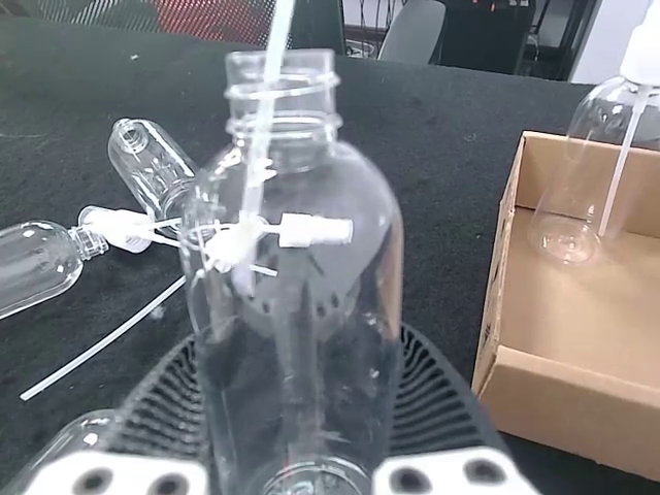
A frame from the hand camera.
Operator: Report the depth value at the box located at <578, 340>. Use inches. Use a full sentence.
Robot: The distance from the camera to the box located at <578, 340> is 9.6in.
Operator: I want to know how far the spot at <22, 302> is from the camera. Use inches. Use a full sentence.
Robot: Along the camera's viewing axis, the spot at <22, 302> is 9.7in out.
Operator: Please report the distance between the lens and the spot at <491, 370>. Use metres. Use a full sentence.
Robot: The spot at <491, 370> sits 0.176m from the camera.
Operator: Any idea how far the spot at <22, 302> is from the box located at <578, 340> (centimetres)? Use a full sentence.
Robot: The 3D distance between the spot at <22, 302> and the box located at <578, 340> comes to 29.0cm.
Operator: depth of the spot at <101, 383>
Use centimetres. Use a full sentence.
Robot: The spot at <101, 383> appears at a camera distance of 21.3cm.
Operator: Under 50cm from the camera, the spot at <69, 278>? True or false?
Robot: True.
